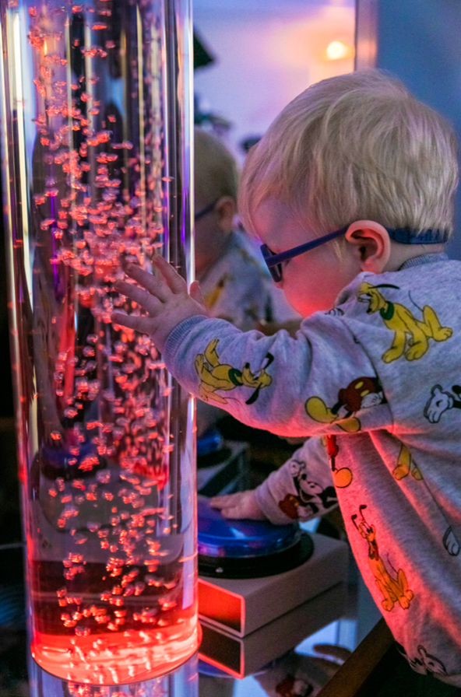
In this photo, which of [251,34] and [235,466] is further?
[251,34]

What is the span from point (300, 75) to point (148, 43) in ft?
4.98

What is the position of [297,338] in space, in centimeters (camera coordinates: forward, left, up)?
(53, -5, 1)

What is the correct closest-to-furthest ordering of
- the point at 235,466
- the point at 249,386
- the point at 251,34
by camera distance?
the point at 249,386
the point at 235,466
the point at 251,34

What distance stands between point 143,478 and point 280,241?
243 mm

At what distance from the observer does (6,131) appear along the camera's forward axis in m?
0.56

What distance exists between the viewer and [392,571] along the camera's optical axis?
1.93ft

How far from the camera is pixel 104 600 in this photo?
0.56m

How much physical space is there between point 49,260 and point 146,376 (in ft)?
0.41

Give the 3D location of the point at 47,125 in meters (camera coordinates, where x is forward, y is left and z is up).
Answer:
(0.53, 0.14, 0.18)

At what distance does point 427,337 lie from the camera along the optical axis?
0.52 metres

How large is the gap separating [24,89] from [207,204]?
78 cm

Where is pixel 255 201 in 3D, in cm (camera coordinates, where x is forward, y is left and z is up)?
(62, -2, 14)

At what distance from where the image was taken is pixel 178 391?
591 mm

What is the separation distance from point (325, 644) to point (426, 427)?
0.25 metres

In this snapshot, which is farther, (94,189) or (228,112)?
(228,112)

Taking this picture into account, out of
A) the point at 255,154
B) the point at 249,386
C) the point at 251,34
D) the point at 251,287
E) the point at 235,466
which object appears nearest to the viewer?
the point at 249,386

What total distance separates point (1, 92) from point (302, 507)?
51cm

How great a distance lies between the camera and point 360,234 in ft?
1.90

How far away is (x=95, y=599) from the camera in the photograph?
1.84 feet

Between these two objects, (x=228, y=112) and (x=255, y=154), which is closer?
(x=255, y=154)

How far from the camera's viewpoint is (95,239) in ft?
1.77

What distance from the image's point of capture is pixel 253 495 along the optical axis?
75 centimetres
